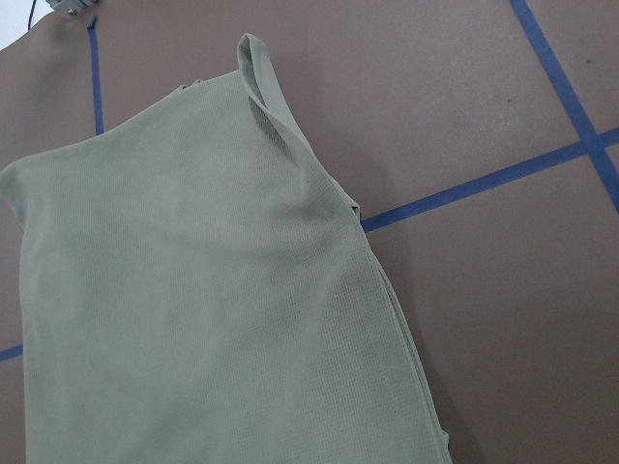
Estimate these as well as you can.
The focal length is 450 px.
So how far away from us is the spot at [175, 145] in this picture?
around 42 centimeters
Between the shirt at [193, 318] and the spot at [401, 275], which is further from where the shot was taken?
the shirt at [193, 318]
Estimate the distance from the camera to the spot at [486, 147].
around 31 centimeters
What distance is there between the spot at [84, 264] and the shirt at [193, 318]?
around 14 centimeters
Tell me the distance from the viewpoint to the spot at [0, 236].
around 48 centimeters
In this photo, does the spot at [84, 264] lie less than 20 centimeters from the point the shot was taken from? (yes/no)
no
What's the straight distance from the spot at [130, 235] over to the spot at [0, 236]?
around 18 centimeters
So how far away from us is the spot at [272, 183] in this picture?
around 37 centimeters
